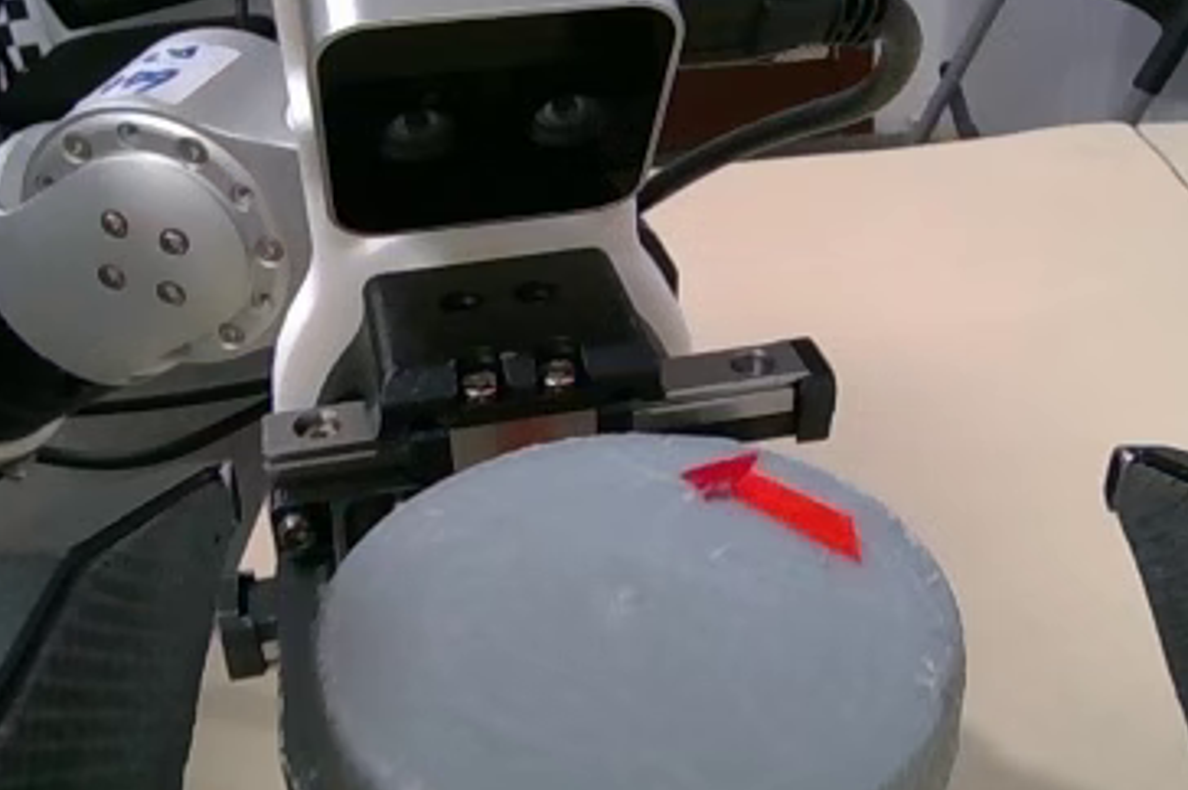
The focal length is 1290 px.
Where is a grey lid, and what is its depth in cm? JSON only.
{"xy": [641, 726], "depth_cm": 8.6}
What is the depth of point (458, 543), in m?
0.10
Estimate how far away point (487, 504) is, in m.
0.11
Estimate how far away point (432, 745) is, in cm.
8.7
